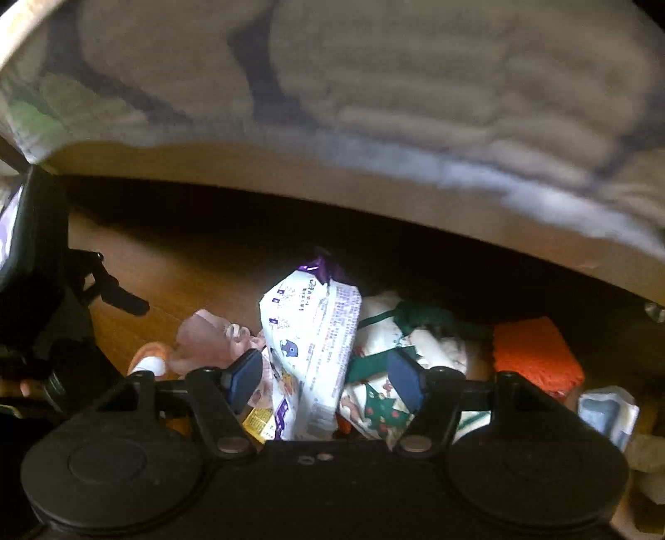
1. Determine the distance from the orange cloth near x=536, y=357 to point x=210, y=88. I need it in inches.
12.1 in
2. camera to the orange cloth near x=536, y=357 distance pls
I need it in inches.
9.1 in
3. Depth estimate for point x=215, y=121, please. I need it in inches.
4.4 in
